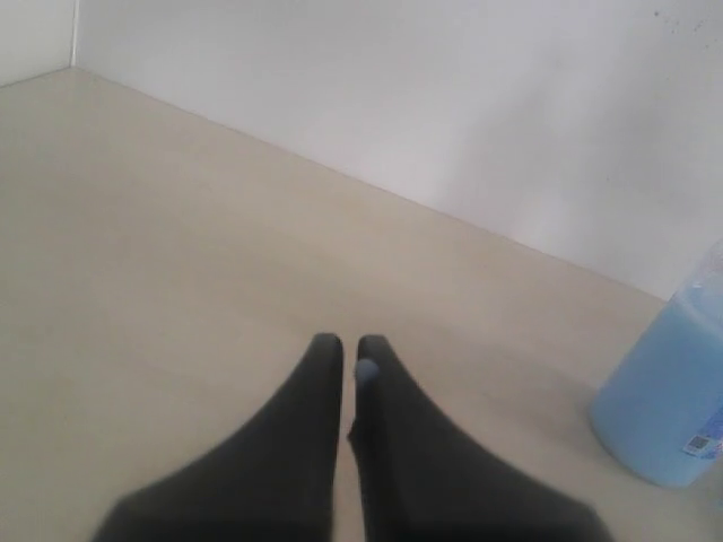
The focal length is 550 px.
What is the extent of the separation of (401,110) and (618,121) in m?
0.24

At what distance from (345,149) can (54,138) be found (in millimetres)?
322

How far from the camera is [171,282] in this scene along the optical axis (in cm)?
43.7

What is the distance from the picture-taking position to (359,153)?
2.311ft

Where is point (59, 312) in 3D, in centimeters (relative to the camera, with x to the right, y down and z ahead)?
(-20.1, 4.5, 37.7)

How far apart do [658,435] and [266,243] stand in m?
0.35

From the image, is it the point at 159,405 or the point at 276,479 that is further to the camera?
the point at 159,405

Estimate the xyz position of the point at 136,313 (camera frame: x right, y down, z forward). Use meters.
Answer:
(-0.159, 0.048, 0.398)

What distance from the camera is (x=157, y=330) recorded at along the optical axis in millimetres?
391

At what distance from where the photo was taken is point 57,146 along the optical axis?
1.825 feet

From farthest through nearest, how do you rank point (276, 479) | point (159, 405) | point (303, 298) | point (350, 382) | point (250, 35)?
point (250, 35), point (303, 298), point (159, 405), point (350, 382), point (276, 479)

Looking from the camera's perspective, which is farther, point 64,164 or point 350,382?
point 64,164

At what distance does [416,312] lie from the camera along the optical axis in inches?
20.01

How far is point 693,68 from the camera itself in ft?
1.90

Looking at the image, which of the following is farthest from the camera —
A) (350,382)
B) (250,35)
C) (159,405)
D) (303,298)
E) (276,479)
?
(250,35)

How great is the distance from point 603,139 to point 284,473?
0.65 metres

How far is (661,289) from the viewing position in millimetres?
696

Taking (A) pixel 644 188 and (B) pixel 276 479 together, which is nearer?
(B) pixel 276 479

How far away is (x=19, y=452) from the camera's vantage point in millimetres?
290

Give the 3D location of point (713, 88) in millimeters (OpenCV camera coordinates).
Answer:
(367, -163, 582)

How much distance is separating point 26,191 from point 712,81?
2.189 feet

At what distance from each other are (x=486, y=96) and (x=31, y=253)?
18.90 inches

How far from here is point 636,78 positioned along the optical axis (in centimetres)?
59.4
